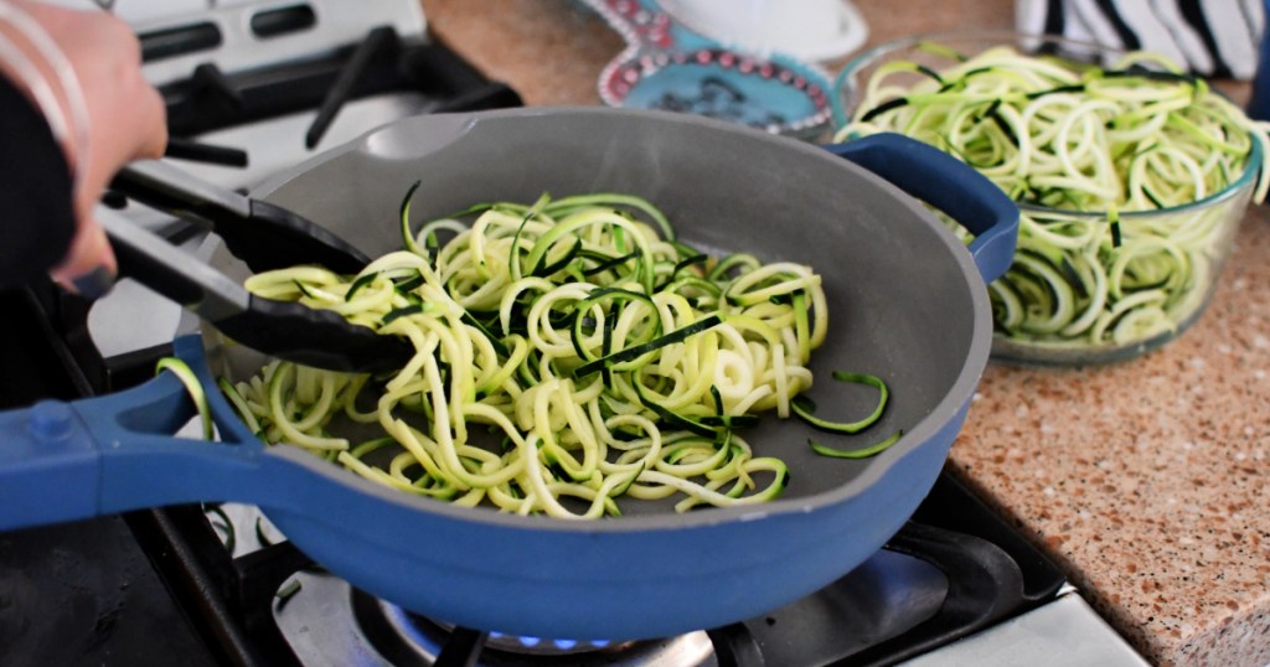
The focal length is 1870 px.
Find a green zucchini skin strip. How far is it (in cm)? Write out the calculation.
Location: (845, 427)
Edge pixels: (801, 418), (889, 392)
Size in pixels = √((889 - 801)² + (418 - 392)²) = 92 px
Real size ≈ 3.5 cm
Depth = focal length × real size / size in pixels = 1870 × 3.5 / 92 = 71.1 cm
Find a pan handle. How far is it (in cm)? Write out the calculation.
Location: (944, 194)
Edge pixels: (860, 138), (1015, 242)
Size in pixels = √((1015 - 860)² + (242 - 138)²) = 187 px
Real size ≈ 7.2 cm
Depth = focal length × real size / size in pixels = 1870 × 7.2 / 187 = 72.0 cm
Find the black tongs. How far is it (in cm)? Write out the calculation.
Location: (258, 252)
Edge pixels: (111, 186), (401, 366)
Size in pixels = √((401 - 111)² + (366 - 186)²) = 341 px
Real size ≈ 11.3 cm
Depth = focal length × real size / size in pixels = 1870 × 11.3 / 341 = 62.0 cm
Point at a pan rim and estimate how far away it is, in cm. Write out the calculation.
Location: (714, 513)
Edge pixels: (252, 194), (984, 366)
Size in pixels = √((984 - 252)² + (366 - 194)²) = 752 px
Real size ≈ 23.2 cm
Depth = focal length × real size / size in pixels = 1870 × 23.2 / 752 = 57.7 cm
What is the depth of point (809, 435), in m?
0.710
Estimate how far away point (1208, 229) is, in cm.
78.3
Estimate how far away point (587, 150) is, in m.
0.770
